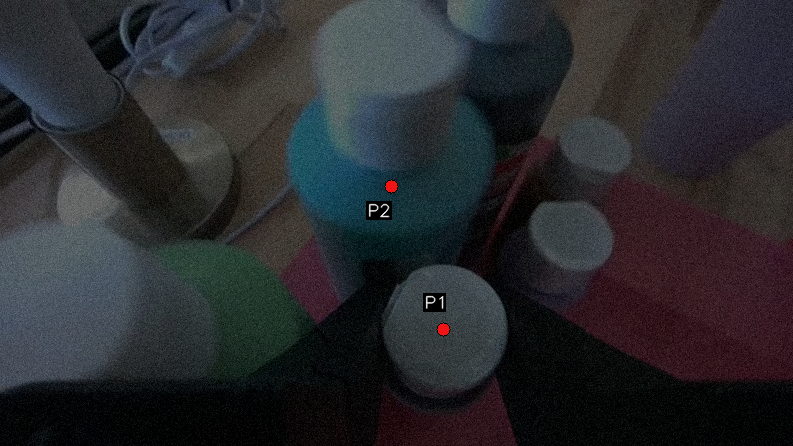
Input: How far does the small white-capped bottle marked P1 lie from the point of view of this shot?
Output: 3.5 inches
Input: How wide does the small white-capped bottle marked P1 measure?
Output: 1.1 inches
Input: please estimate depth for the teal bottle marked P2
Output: 3.4 inches
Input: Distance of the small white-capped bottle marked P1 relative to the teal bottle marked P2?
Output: 1.3 inches
